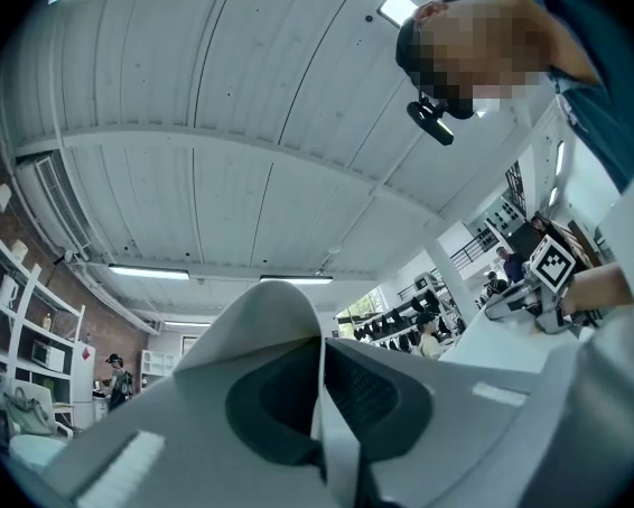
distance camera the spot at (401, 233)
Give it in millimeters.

2735 mm

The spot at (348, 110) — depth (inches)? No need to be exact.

45 in

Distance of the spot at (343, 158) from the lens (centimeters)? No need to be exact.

151 cm

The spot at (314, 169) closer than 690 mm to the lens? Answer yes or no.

no

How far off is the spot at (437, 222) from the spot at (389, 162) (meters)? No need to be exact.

1.59 m

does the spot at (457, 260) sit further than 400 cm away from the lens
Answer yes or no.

yes

